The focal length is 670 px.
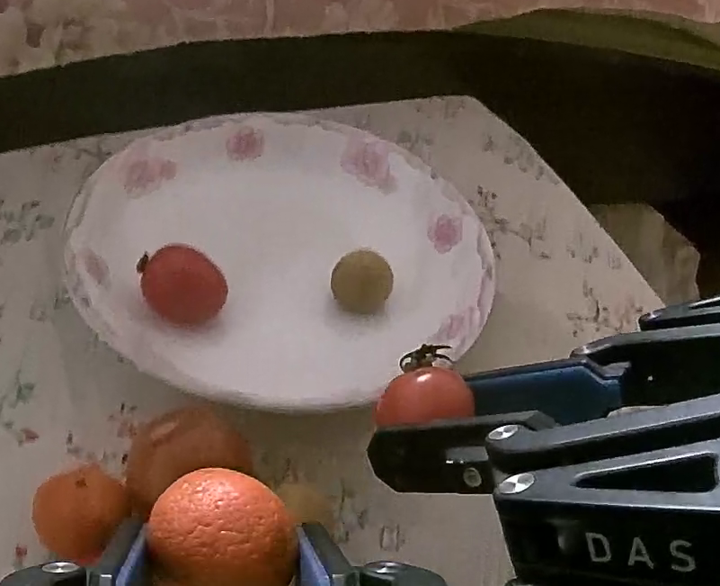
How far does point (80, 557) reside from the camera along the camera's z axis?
183mm

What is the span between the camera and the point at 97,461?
0.226 metres

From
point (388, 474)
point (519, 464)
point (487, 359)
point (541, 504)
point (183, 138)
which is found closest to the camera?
point (541, 504)

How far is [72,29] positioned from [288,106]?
5.52 inches

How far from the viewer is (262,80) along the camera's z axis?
38.4 cm

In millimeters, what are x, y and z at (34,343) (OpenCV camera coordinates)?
(-135, 19, 256)

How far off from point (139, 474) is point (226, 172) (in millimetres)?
184

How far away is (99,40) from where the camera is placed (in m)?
0.321

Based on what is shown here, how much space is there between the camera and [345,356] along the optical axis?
0.274 meters

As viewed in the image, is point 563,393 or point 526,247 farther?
point 526,247

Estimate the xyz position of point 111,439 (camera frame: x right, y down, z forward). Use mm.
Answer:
(-92, 54, 233)

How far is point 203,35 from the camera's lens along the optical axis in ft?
1.139

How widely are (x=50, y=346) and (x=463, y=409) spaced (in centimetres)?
17.3

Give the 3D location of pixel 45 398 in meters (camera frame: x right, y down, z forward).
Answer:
(-0.122, 0.040, 0.239)

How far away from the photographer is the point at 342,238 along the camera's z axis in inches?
12.78

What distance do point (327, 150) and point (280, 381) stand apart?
14.1 cm

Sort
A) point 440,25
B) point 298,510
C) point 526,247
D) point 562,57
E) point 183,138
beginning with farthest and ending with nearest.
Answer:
1. point 562,57
2. point 440,25
3. point 526,247
4. point 183,138
5. point 298,510

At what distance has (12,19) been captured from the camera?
294 mm

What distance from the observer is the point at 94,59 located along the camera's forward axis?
12.93 inches

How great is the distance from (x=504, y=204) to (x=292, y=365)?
180 mm

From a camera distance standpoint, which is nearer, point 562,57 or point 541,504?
point 541,504

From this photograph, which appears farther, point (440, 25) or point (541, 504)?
point (440, 25)

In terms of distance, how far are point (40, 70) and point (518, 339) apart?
0.916 ft
